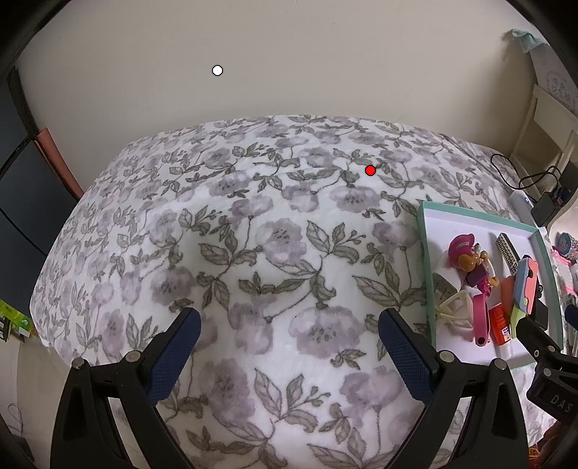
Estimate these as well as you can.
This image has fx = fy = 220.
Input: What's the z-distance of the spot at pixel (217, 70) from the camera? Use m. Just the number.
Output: 0.432
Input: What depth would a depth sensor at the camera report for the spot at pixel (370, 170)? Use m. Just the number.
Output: 0.350
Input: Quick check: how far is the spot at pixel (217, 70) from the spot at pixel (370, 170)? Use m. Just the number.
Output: 0.487
